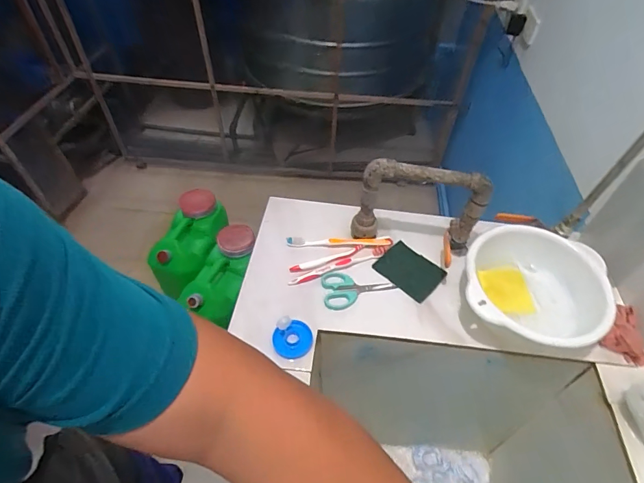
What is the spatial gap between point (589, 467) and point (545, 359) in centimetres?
33.9

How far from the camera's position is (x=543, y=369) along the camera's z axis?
22.41 inches

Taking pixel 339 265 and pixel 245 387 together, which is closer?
pixel 245 387

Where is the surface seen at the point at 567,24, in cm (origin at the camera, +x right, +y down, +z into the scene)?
(68.7, -60.4, 104.1)

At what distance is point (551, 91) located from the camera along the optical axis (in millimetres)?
1170

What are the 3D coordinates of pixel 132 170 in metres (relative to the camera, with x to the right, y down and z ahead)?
(-0.983, -0.371, 2.058)

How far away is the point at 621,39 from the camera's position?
3.239 feet

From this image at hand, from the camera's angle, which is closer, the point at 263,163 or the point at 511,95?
the point at 511,95

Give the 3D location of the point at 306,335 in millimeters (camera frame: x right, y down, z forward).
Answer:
(-21, 136, 553)

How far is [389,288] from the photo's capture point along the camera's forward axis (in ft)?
2.018

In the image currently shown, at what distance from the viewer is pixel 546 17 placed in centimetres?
106.8

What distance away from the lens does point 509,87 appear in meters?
1.386

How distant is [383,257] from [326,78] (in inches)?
50.75

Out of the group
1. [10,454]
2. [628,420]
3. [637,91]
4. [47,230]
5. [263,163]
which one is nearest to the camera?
[47,230]

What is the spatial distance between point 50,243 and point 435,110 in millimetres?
1763

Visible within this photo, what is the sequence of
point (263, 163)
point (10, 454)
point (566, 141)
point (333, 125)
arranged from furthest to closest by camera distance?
point (263, 163), point (333, 125), point (566, 141), point (10, 454)

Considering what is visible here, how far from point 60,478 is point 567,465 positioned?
83.3 centimetres

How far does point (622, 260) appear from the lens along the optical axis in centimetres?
61.0

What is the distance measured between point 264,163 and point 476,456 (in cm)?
168.1

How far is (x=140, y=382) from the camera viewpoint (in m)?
0.231

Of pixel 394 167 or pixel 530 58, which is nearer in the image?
pixel 394 167

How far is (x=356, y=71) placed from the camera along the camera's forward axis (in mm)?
1665

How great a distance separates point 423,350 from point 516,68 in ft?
3.939
